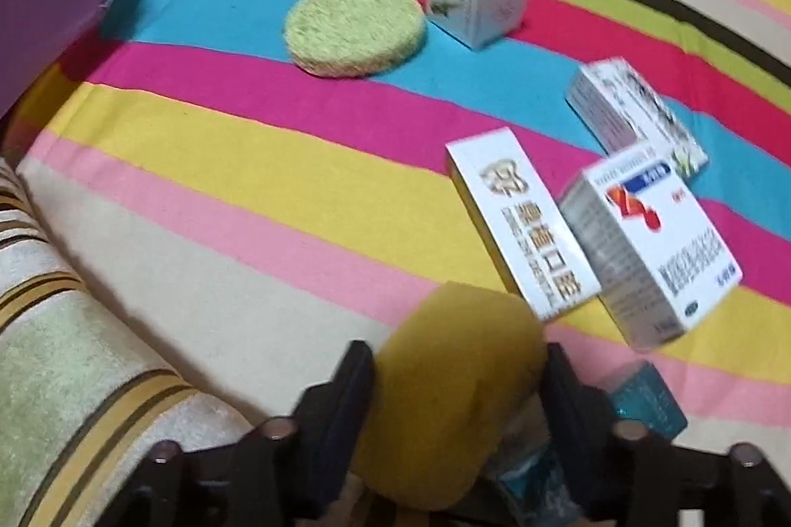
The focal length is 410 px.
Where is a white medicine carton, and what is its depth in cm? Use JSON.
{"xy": [663, 265], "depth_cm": 12.8}
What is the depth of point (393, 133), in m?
0.183
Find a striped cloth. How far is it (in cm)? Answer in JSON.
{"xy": [262, 214], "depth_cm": 16.1}
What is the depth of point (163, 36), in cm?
20.1
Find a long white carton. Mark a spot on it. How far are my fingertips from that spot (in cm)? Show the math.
Where the fingertips would meet: at (460, 360), depth ≈ 12.9 cm
Long white carton: at (541, 262), depth ≈ 14.9 cm
Forward = object depth - fingertip depth = 14.9 - 12.9 = 2.0 cm
Right of the fingertips ≈ 3.0 cm
Down from the fingertips ≈ -3.1 cm
Distance = sqrt(forward^2 + right^2 + down^2) = sqrt(2.0^2 + 3.0^2 + (-3.1)^2) = 4.8 cm
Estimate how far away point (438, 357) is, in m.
0.105
